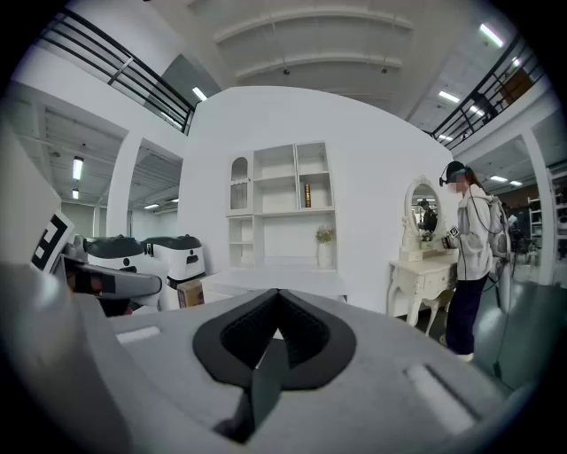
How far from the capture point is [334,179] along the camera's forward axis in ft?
4.143

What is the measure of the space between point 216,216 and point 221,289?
965 mm

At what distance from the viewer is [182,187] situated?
1.690 m

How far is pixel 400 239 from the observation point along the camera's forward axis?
3.626 feet

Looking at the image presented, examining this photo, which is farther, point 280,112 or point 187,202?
point 187,202

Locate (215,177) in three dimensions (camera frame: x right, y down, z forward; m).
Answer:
(-0.845, -0.596, 1.555)

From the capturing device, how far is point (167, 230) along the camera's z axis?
3641 millimetres

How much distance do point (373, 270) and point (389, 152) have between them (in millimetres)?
1296

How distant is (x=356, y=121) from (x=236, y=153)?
1.426 m

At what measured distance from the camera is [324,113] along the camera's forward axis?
1308mm

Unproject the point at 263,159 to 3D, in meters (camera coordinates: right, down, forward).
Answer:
(-0.198, -0.701, 1.344)

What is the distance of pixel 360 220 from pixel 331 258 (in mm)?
467

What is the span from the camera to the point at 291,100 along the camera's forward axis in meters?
1.400

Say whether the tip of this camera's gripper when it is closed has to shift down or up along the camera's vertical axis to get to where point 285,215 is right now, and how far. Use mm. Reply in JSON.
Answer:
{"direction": "up", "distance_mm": 144}

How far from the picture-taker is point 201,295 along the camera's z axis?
91.1cm

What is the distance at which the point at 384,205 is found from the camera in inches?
45.46

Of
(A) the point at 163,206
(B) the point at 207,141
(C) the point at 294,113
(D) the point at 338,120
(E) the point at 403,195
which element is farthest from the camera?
(A) the point at 163,206

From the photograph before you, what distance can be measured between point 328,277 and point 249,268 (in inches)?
27.22

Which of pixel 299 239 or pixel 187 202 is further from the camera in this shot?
pixel 187 202

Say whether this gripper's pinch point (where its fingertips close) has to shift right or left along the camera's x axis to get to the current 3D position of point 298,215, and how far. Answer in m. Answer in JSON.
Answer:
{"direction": "right", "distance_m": 0.164}

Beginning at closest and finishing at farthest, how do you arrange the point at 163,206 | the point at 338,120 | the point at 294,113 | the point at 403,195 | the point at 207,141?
1. the point at 403,195
2. the point at 338,120
3. the point at 294,113
4. the point at 207,141
5. the point at 163,206

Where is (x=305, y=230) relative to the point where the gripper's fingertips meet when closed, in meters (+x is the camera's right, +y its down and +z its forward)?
(0.236, 0.011, 1.201)

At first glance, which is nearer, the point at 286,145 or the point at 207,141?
the point at 286,145

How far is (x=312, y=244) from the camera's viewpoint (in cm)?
128.7

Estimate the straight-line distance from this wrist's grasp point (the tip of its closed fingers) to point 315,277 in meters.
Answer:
0.935

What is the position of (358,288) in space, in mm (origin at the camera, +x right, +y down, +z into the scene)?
(774, 650, 1174)

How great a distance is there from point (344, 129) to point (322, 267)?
1504 millimetres
